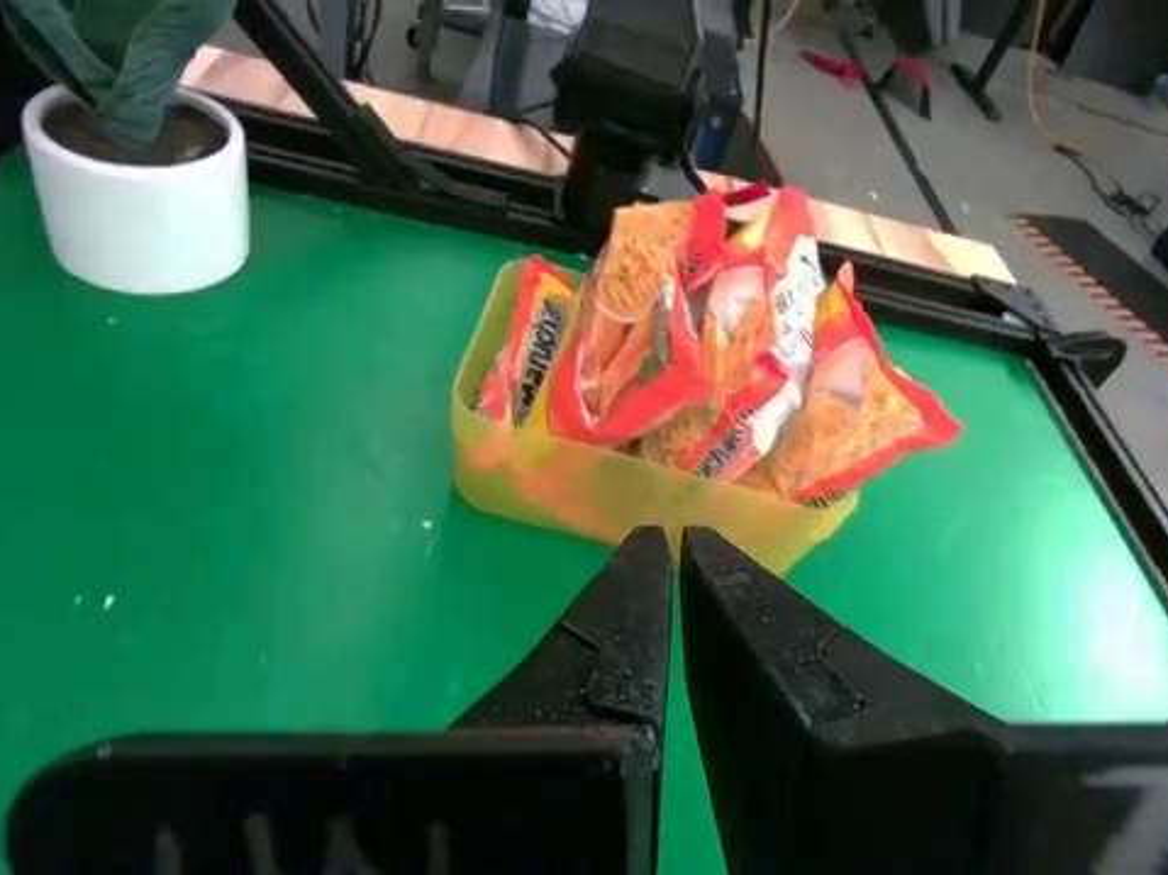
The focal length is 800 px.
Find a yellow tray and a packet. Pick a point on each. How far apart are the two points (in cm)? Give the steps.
Yellow tray: pixel (552, 483), depth ≈ 35.2 cm
Packet: pixel (627, 364), depth ≈ 30.1 cm
Gap across the image ≈ 5.8 cm
Depth gap = 35.2 - 30.1 = 5.1 cm
Distance = √(gap across the image² + depth gap²) = √(5.8² + 5.1²) = 7.7 cm
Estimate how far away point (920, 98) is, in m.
3.557
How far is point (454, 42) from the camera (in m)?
2.552
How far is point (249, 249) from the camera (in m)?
0.463
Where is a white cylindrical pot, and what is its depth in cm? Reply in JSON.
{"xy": [145, 223], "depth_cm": 38.8}
